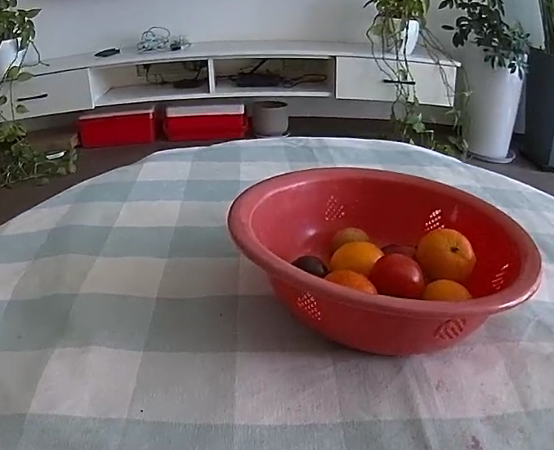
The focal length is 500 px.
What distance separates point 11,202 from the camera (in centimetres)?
168.8

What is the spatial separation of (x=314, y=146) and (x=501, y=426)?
440mm

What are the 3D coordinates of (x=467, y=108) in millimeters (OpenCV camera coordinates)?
(831, -535, 2063)

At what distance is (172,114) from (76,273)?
1.878m

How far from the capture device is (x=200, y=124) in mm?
2146

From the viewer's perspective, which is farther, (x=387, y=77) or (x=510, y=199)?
(x=387, y=77)

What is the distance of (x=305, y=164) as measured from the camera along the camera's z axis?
0.561 meters

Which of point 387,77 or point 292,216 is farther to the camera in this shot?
point 387,77

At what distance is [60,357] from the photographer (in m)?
0.263

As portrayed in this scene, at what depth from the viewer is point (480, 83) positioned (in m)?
1.983

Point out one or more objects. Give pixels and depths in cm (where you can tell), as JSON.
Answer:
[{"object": "red tomato", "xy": [398, 276], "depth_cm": 28.4}, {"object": "red perforated colander", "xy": [386, 323]}, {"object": "bowl", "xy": [498, 302], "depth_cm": 22.9}, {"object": "checked tabletop", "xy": [188, 433], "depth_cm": 22.1}]

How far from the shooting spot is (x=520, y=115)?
7.408ft

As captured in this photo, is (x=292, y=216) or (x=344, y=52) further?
(x=344, y=52)

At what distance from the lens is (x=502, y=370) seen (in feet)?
0.887

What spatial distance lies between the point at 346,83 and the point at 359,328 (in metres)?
1.850

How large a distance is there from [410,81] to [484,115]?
37.9cm

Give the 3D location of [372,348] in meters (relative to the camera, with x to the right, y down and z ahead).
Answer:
(0.053, 0.065, 0.267)

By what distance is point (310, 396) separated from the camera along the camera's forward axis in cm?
24.9
